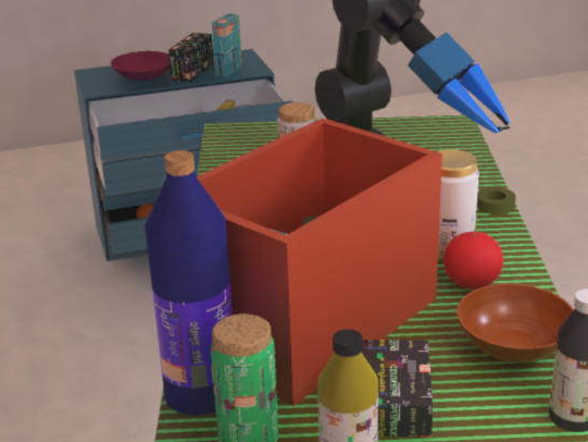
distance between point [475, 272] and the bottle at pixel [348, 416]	42 centimeters
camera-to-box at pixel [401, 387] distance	112 centimeters
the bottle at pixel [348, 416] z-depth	99 centimeters
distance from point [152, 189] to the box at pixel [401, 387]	185 centimeters
